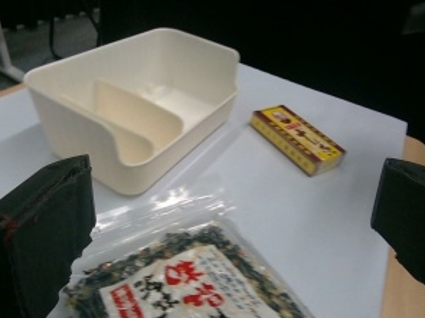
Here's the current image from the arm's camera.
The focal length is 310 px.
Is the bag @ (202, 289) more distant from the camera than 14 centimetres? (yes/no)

Yes

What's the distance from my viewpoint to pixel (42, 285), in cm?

About 6.6 centimetres

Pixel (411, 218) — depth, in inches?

About 3.1 inches

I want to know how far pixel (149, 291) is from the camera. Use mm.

About 215 millimetres

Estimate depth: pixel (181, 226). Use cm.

About 29.7 centimetres

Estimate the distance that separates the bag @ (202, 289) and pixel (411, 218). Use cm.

About 17.2 centimetres

